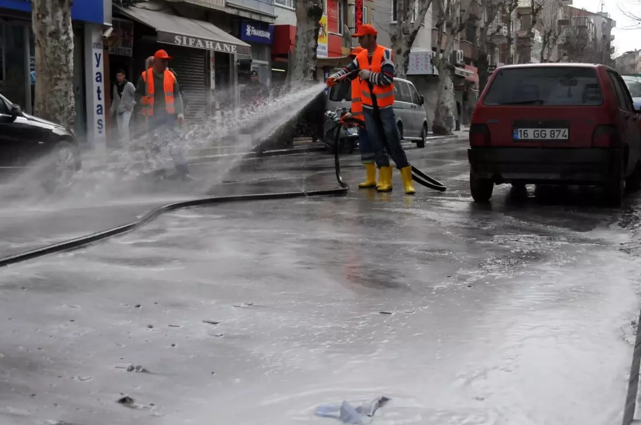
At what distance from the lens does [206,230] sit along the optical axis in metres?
8.24

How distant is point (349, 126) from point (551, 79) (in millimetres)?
3009

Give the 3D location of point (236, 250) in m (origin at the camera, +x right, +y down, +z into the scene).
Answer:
(-0.62, 0.28, 7.08)

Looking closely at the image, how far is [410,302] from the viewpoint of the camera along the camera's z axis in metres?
5.33

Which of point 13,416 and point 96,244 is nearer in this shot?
point 13,416

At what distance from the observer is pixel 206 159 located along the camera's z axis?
64.6 ft

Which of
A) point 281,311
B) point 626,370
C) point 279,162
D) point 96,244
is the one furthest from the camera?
point 279,162

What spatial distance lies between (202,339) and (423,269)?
231 centimetres

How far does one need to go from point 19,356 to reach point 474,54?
227ft

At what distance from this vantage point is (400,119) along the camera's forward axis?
25770 mm

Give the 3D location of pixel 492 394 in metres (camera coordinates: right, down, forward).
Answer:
(0.65, 0.69, 3.68)

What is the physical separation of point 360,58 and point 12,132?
13.4ft

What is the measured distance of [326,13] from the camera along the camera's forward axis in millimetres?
42924

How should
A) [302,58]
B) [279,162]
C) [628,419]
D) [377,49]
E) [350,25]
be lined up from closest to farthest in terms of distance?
[628,419] → [377,49] → [279,162] → [302,58] → [350,25]

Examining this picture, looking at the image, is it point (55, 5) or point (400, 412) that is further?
point (55, 5)

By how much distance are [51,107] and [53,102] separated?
0.31 ft

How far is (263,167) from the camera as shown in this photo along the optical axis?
57.9 feet

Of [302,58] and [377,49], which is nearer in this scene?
[377,49]

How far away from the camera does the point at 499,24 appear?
232 ft

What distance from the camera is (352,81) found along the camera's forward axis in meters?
11.7

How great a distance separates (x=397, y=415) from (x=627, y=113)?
28.0 ft

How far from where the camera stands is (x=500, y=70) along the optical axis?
1072 centimetres

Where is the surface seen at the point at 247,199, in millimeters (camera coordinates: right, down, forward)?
(-806, -140, 10772)
